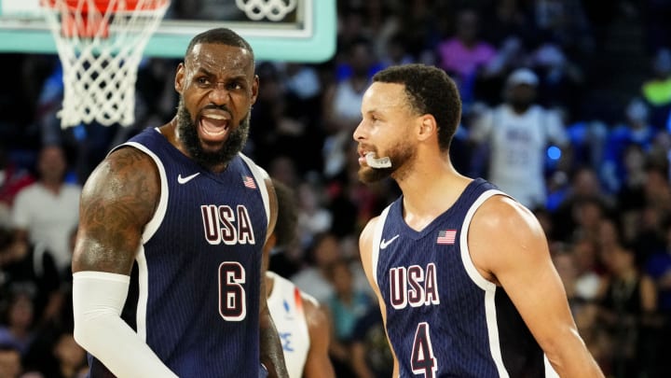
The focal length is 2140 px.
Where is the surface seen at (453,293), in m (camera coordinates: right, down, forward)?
(0.45, 0.40, 8.27)

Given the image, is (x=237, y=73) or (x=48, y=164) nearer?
(x=237, y=73)

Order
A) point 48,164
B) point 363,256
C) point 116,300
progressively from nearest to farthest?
point 116,300 → point 363,256 → point 48,164

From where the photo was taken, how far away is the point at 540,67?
2570cm

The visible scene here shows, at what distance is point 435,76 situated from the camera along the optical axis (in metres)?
8.97

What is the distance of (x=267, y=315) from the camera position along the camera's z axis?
9352 mm

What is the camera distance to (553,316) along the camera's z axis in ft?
25.9

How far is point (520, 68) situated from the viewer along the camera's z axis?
25.0 m

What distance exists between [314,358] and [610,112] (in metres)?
16.2

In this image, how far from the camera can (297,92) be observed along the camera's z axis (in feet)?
76.3

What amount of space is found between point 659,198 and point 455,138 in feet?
7.03

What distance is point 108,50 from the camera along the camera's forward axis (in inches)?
452

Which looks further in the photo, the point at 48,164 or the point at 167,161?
the point at 48,164

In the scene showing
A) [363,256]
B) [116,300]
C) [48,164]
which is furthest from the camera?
[48,164]

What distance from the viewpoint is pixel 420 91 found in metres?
8.94

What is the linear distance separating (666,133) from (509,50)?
7.21 feet

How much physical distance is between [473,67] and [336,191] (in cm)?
420

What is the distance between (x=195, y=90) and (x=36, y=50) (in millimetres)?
3471

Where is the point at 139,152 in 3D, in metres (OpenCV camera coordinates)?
(-0.74, -0.14, 8.12)

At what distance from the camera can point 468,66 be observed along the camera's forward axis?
80.6ft

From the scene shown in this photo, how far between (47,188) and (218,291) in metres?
10.2

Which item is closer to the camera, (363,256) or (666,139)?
(363,256)

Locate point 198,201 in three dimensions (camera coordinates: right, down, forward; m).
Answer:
(-0.52, 0.05, 8.21)
